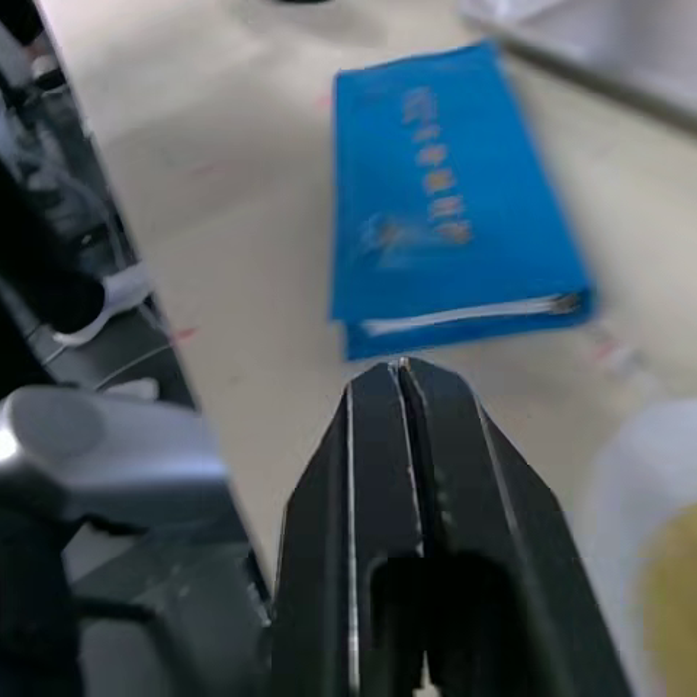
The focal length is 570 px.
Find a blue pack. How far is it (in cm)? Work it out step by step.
Location: (455, 250)
Endpoints: (338, 214), (546, 181)
Size in the image = √((546 − 338)² + (214 − 181)²) = 211 px
Actual size ≈ 7.6 cm
Distance = focal length × actual size / size in the image = 570 × 7.6 / 211 = 20.5 cm
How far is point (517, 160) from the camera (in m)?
0.214
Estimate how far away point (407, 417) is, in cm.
7.5
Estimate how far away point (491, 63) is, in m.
0.258
